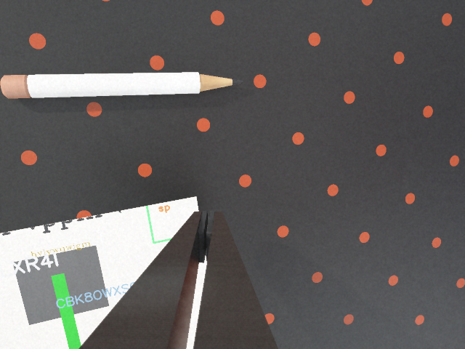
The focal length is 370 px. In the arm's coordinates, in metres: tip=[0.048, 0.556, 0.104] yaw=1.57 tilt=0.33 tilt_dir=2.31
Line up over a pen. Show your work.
Pen: pixel (109, 84)
Spot straight below the gripper: (200, 211)
Error right in the picture ≈ -0.036 m
Error up in the picture ≈ 0.052 m
Picture right, in the arm's axes = (cos(yaw), sin(yaw)) = (cos(1.57), sin(1.57)) = (0.001, 1.000)
Picture up, in the arm's axes = (-sin(yaw), cos(yaw)) = (-1.000, 0.001)
Move = error right · picture right + error up · picture up = -0.036 · (0.001, 1.000) + 0.052 · (-1.000, 0.001) = (-0.052, -0.036) m
Target = tip + move = (0.048, 0.556) + (-0.052, -0.036) = (-0.004, 0.520) m
Length of the move = √((-0.052)² + (-0.036)²) = 0.063 m
Lined up before moving (within 0.02 m)? 0.063 ≥ 0.02, so no
